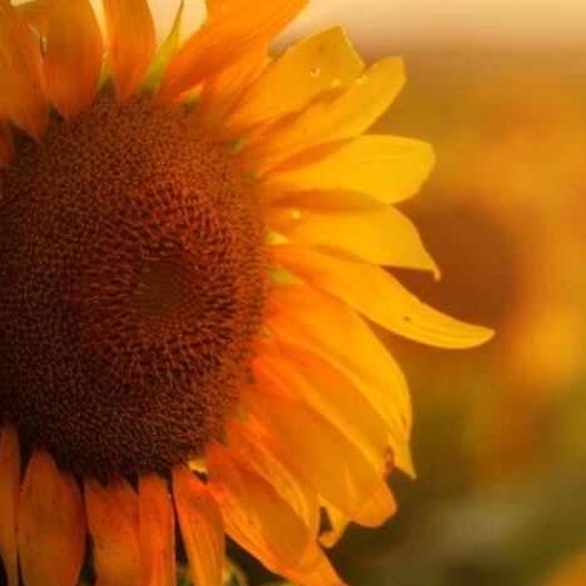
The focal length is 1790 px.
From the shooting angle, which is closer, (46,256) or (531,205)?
(46,256)

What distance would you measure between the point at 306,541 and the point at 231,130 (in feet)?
0.55

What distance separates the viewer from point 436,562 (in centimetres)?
253

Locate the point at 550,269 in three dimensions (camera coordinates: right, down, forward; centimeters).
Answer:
(50, -5, 345)

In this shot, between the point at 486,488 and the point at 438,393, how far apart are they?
25 cm

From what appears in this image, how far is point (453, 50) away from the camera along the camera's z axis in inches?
413

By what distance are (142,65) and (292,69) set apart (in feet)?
0.19

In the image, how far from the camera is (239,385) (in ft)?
2.40

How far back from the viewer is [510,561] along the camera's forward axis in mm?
2487

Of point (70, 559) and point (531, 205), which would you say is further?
point (531, 205)

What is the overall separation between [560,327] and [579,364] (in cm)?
15

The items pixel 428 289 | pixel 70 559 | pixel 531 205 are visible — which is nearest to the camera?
pixel 70 559

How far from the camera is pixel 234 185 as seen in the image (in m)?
0.74

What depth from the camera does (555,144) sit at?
16.5ft

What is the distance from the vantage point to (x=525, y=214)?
3507 millimetres

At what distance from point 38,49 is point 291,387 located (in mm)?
169

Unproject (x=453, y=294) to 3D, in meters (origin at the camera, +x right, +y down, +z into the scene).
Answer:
(0.30, 0.00, 3.36)

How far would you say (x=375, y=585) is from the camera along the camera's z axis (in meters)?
2.49

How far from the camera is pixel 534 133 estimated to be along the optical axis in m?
5.22

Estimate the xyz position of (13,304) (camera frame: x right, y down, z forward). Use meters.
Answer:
(-0.10, 0.00, 0.68)

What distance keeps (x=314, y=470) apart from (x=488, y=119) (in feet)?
15.6

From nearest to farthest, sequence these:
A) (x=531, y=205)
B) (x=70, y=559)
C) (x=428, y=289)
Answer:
1. (x=70, y=559)
2. (x=428, y=289)
3. (x=531, y=205)

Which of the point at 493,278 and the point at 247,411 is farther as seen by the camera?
the point at 493,278
